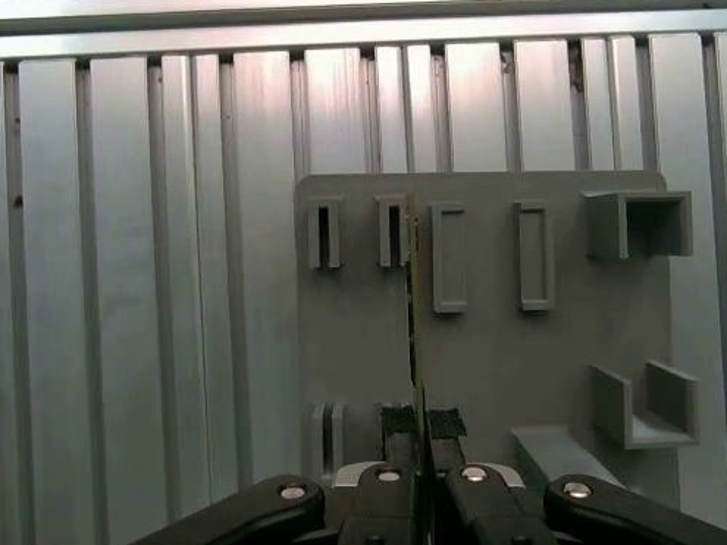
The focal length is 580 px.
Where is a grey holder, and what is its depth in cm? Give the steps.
Position in the image: (667, 423)
Endpoints: (593, 407), (695, 403)
Apparent size = sqrt((695 - 593)^2 + (407 - 403)^2) = 102 px
True size: about 4.9 cm
Distance = focal length * true size / apparent size = 580 * 4.9 / 102 = 27.9 cm
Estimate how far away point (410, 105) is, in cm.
32.9
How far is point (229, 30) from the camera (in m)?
0.327
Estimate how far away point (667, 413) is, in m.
0.302
